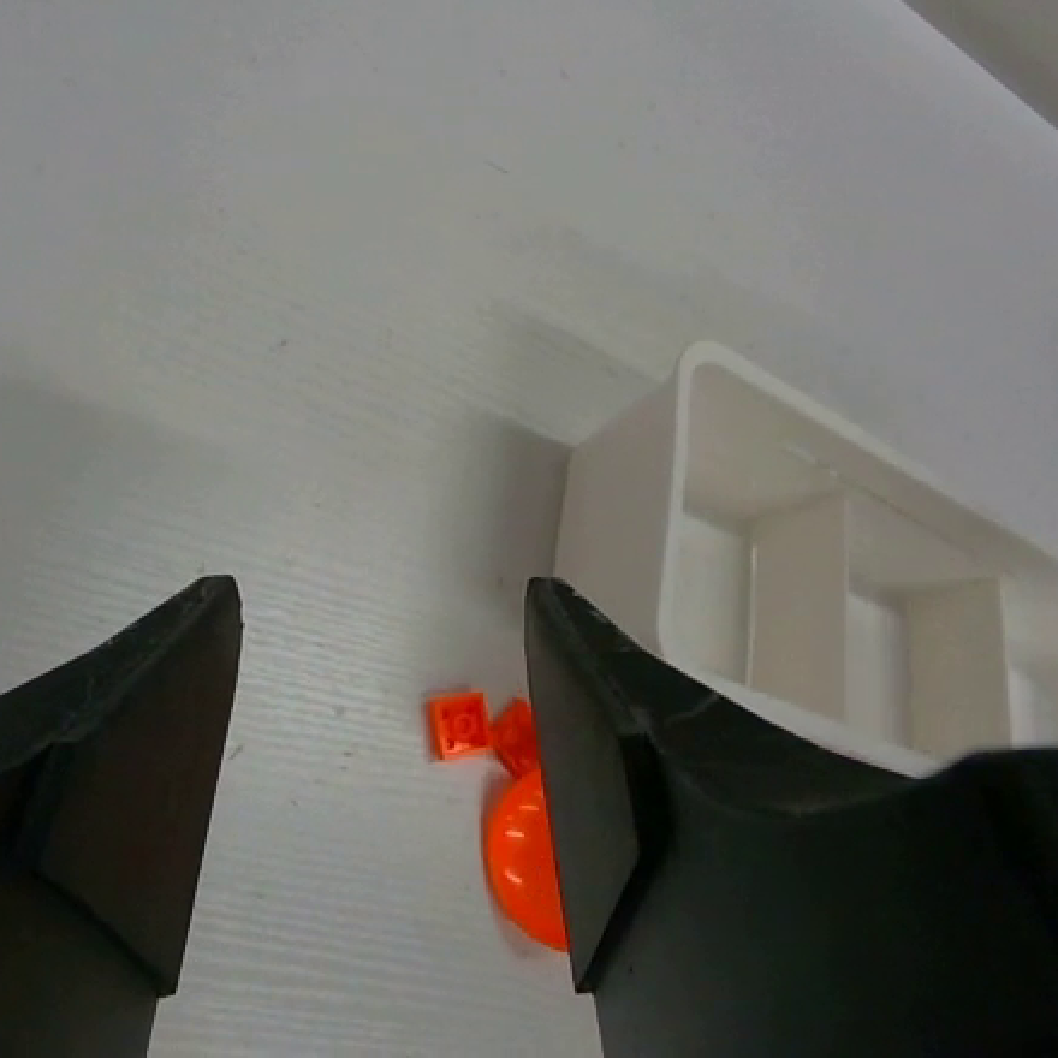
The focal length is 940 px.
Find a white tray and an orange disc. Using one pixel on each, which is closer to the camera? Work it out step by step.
White tray: pixel (765, 547), depth: about 32.2 cm
Orange disc: pixel (518, 840), depth: about 24.7 cm
Compare the depths: 24.7 < 32.2
Answer: orange disc
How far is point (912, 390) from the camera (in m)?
0.42
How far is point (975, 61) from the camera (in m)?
0.58
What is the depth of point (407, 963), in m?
0.23
